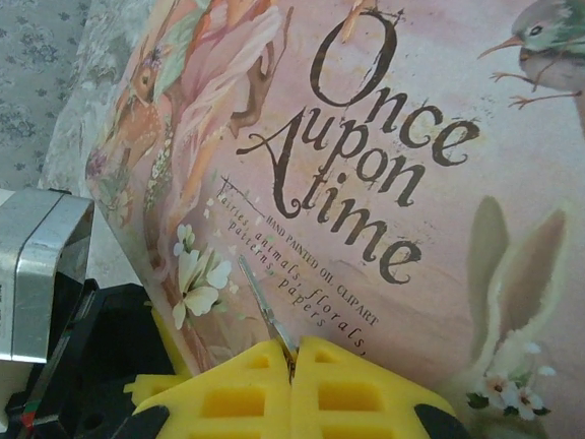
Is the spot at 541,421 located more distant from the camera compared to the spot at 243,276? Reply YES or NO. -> NO
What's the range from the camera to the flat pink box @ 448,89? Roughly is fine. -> ~9 cm
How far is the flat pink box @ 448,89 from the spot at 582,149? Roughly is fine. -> ~3 cm
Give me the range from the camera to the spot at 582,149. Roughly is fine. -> ~7 cm
